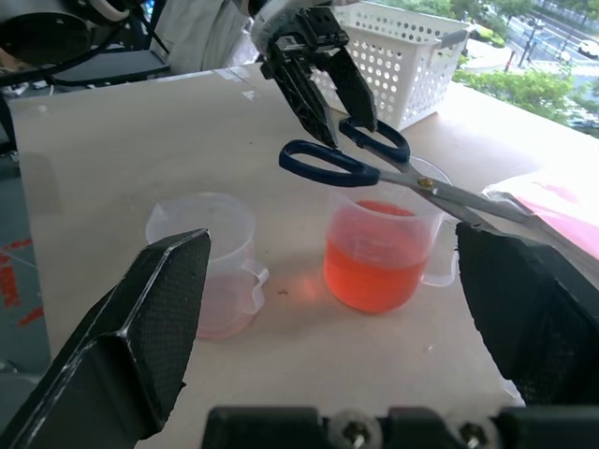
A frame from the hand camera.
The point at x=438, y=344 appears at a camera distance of 11 in.
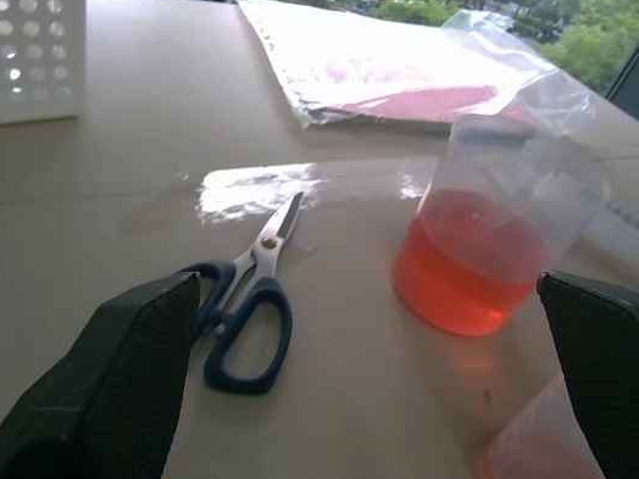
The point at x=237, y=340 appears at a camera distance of 9 in.
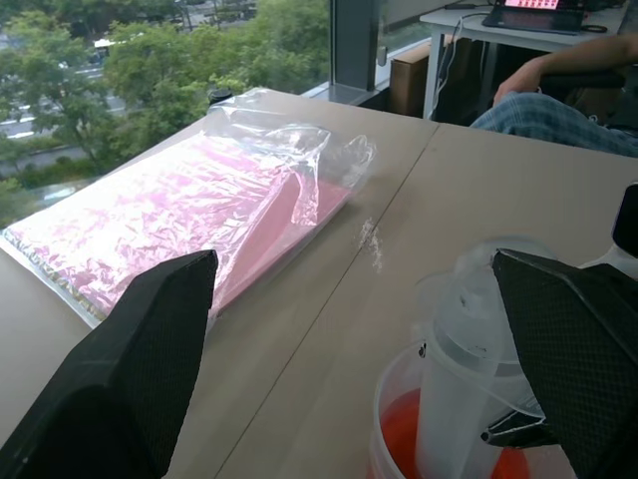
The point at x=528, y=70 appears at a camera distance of 34 in.
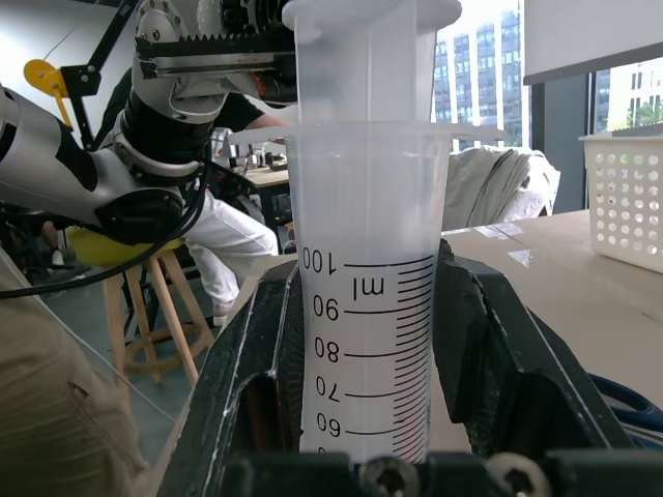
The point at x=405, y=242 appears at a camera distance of 3 in.
